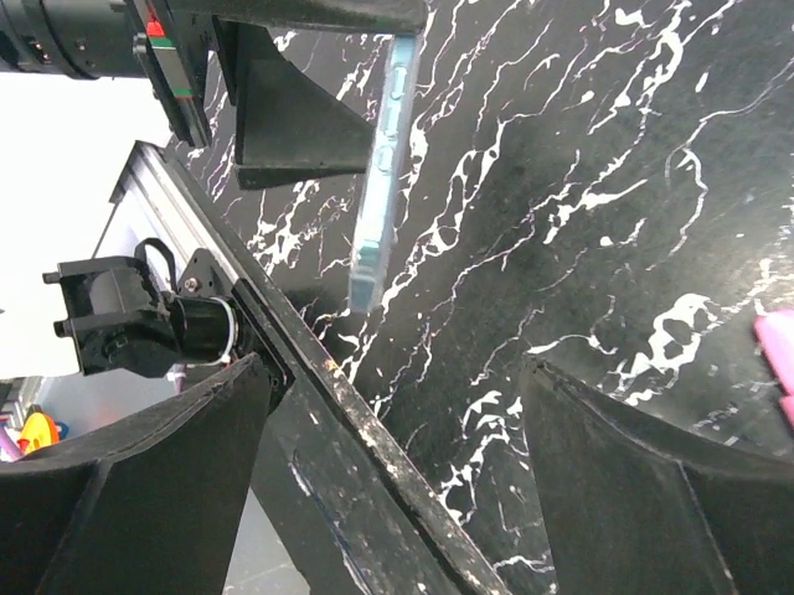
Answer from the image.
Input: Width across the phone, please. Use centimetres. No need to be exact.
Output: It's about 1 cm across.
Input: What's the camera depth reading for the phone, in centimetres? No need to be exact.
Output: Roughly 15 cm.
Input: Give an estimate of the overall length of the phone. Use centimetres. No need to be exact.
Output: That's around 9 cm.
